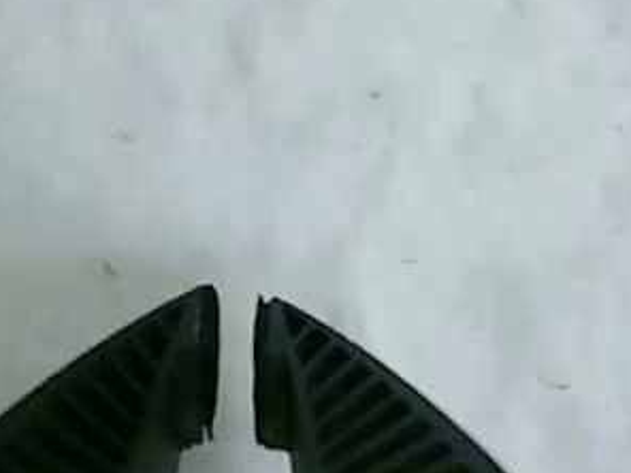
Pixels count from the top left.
the depth at the surface at (393,329)?
It's 6.0 inches away.
the depth at the surface at (263,246)?
It's 5.9 inches away.
the depth at the surface at (352,290)?
It's 6.0 inches away.
the depth at the surface at (152,199)?
It's 5.9 inches away.
the depth at the surface at (521,275)?
It's 6.0 inches away.
